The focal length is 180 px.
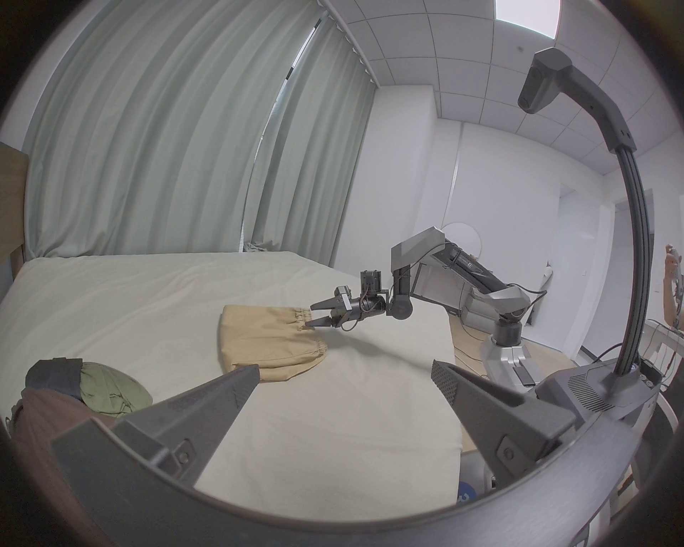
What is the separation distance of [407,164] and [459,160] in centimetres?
108.8

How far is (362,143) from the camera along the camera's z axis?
2.127m

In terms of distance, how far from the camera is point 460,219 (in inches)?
92.19

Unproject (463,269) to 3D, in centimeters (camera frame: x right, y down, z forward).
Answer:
(30.5, -1.1, 41.3)

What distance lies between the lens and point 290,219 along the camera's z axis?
1.740 m

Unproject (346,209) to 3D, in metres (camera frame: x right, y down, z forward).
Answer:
(0.059, -0.833, 2.325)

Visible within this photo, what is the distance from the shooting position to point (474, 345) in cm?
165.9

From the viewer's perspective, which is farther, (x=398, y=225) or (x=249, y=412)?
(x=398, y=225)

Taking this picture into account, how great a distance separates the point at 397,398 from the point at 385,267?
194.0cm

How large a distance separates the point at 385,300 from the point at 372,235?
6.189 ft

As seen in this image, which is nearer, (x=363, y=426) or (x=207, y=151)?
(x=363, y=426)

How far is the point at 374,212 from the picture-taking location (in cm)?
220.5

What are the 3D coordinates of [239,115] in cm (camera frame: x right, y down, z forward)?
(-66.8, -102.9, 87.8)

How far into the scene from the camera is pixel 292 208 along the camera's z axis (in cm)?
171.4

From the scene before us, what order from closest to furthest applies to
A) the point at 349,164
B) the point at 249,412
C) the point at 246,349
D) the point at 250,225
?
the point at 249,412 < the point at 246,349 < the point at 250,225 < the point at 349,164

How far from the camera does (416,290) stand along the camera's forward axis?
8.871 feet

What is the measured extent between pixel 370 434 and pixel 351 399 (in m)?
0.086

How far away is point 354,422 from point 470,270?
1.399ft

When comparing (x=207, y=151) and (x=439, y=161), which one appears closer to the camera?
(x=207, y=151)

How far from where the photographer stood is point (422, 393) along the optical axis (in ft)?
1.241

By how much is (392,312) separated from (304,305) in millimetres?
376

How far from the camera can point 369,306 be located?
45.2cm

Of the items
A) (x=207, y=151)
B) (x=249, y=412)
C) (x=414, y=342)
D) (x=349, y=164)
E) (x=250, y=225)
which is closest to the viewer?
(x=249, y=412)
